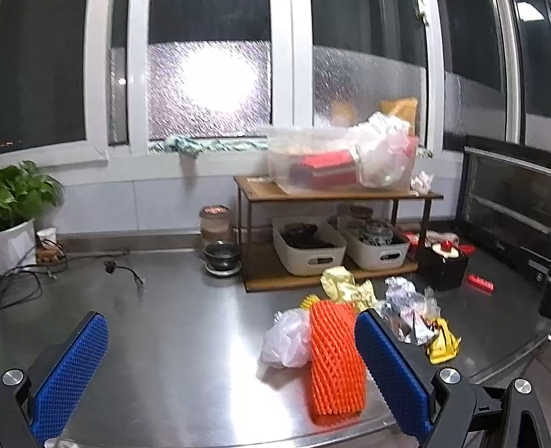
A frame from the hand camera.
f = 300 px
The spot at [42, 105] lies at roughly 56.4 cm from the camera.
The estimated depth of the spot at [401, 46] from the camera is 78.2 cm.
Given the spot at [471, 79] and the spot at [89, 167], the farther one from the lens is the spot at [471, 79].
